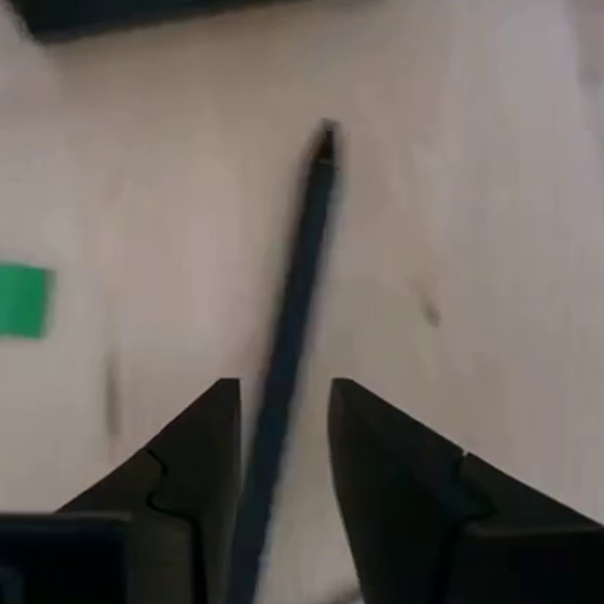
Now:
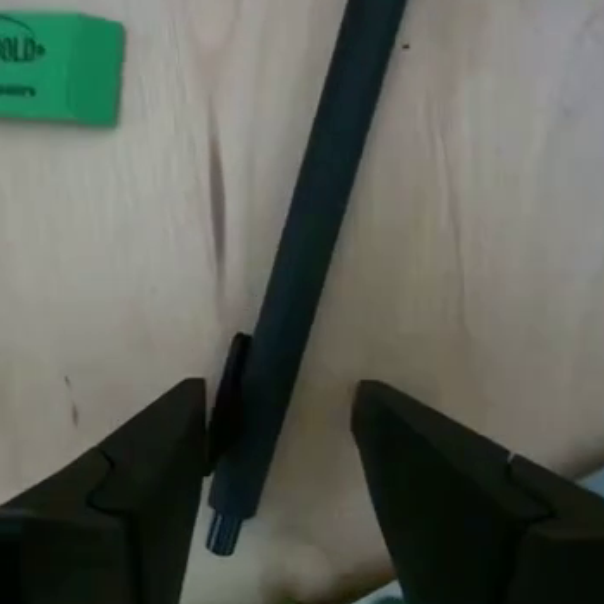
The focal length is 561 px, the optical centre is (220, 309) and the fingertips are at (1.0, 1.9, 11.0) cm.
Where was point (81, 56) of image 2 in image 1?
[21, 293]
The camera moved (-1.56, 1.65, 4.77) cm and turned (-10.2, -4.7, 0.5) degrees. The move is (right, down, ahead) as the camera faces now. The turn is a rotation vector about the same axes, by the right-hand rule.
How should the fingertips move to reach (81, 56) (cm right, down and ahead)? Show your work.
Match in image 1: (21, 293)
Lens distortion: small
Corrected for the turn = (21, 293) rotated by (10.2, 4.7, -0.5) degrees = (67, 195)
Shift in y = 195 - 56 = 139 px
Pixels from centre = 195 - 309 = -114 px
Depth = (focal length * move down - pixels from centre * move ahead) / shift = (561 * 1.65 - (-114) * 4.77) / 139 = (925.65 - (-543.78)) / 139 = 1469.43 / 139 = 10.6 cm
Right of the camera = (x - centre x) * depth / focal length = (81 - 220) * 10.6 / 561 = -2.6 cm
Down from the camera = (y - centre y) * depth / focal length = (56 - 309) * 10.6 / 561 = -4.8 cm
Offset = (right, down, depth) - fingertips = (-2.6, -4.8, 10.6) - (1.0, 1.9, 11.0) = (-3.6, -6.7, -0.4) cm
Between the fingers? no
